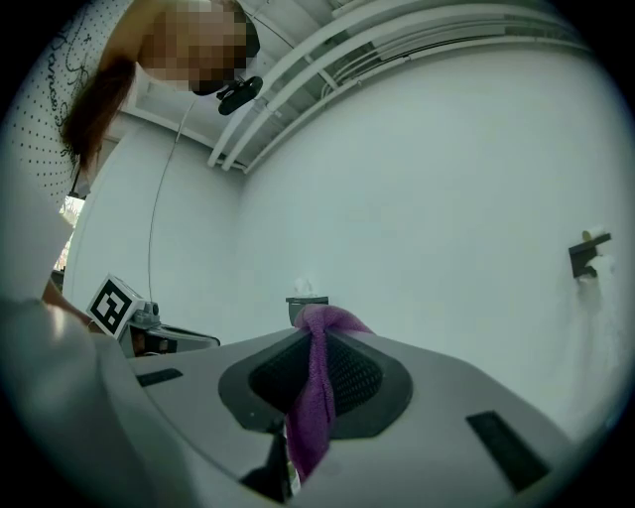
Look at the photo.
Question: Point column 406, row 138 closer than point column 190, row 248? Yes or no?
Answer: yes

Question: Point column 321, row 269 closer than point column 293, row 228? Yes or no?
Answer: yes

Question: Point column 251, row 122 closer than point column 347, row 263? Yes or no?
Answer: no

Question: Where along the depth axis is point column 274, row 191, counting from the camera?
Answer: 44.3 in

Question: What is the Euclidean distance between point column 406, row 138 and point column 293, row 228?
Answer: 30.0 in

